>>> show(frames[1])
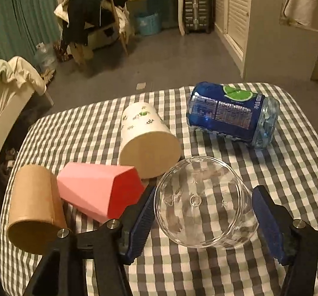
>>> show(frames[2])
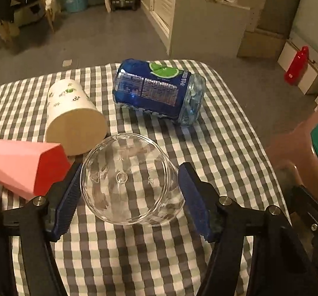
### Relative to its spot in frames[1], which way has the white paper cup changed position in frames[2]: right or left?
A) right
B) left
B

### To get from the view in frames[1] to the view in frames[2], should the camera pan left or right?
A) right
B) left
A

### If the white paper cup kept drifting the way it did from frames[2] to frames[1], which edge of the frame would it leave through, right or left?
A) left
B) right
B

